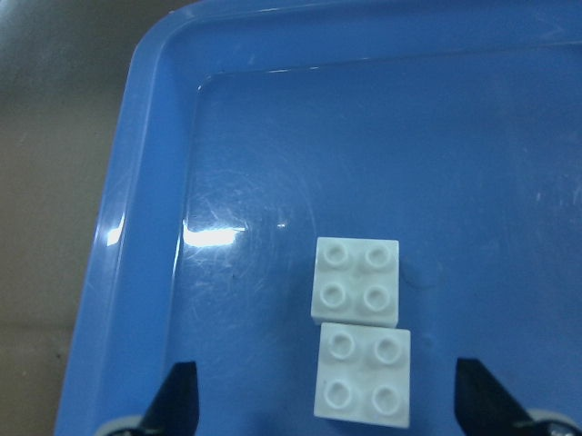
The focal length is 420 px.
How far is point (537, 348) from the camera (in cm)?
16.0
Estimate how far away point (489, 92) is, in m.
0.206
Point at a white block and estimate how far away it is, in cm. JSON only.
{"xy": [365, 361], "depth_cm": 14.9}
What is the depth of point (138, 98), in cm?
19.8
